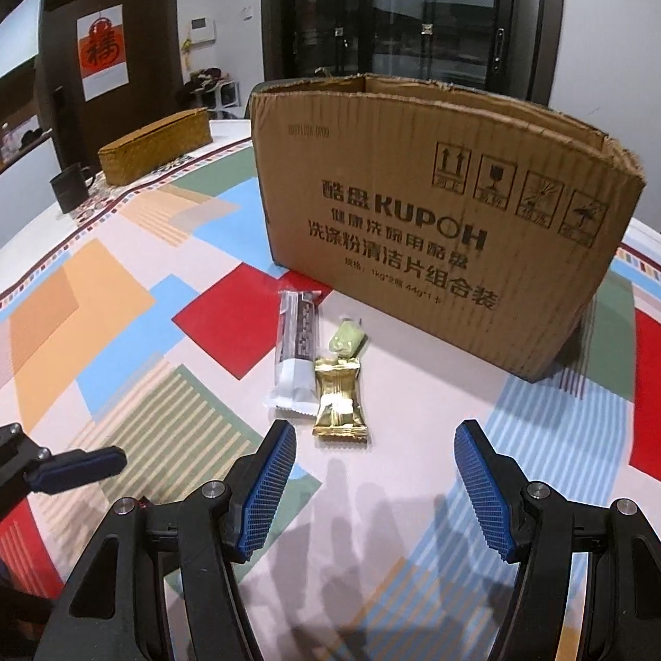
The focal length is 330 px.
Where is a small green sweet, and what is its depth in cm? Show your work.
Pixel: (347, 339)
Opposite edges: (338, 355), (357, 323)
Apparent size = sqrt((357 - 338)^2 + (355 - 323)^2) = 37 px
True size ≈ 2.6 cm
Distance = focal length * true size / apparent size = 330 * 2.6 / 37 = 23.2 cm
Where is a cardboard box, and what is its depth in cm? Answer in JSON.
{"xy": [471, 215], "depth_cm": 14.4}
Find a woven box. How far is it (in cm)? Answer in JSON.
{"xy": [138, 153], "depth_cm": 46.2}
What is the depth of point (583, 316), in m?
0.246
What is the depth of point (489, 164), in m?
0.121
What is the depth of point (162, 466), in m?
0.156
